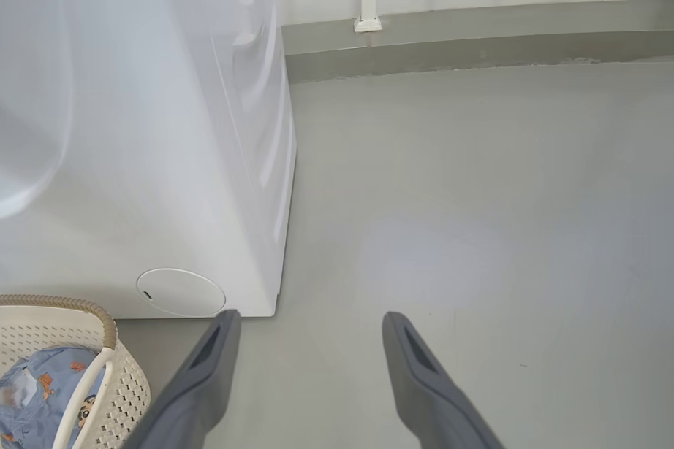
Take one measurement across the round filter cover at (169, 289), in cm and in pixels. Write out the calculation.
Real size ≈ 10.7 cm
Edges: (137, 282), (224, 303)
Size in pixels = √((224 - 137)² + (303 - 282)²) = 89 px
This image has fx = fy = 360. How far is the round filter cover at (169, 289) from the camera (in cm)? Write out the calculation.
Depth = focal length × real size / size in pixels = 360 × 10.7 / 89 = 43.3 cm
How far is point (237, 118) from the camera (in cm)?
31.9
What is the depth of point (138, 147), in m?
0.277
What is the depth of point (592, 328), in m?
0.416
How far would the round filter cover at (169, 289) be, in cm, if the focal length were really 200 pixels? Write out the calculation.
Depth = focal length × real size / size in pixels = 200 × 10.7 / 89 = 24.0 cm
